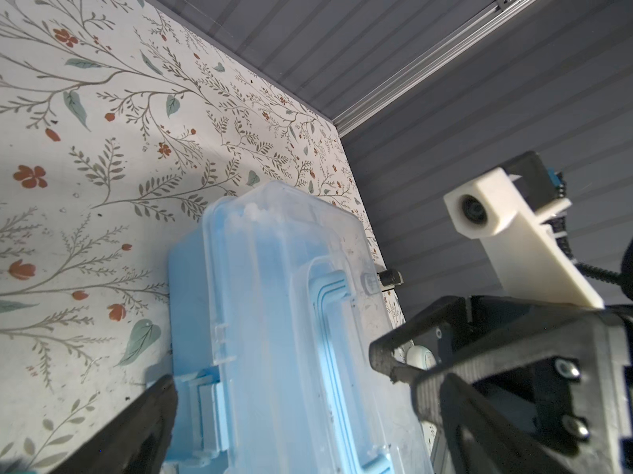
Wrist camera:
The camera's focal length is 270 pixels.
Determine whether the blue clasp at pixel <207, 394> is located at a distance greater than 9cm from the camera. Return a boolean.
True
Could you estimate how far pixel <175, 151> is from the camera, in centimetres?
Pixel <175, 151> sits about 27.1cm away.
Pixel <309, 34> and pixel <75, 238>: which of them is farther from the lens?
Pixel <309, 34> is further away.
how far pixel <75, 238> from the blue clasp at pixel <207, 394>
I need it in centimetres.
Estimated: 14.1cm.
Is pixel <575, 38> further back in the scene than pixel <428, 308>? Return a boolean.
True
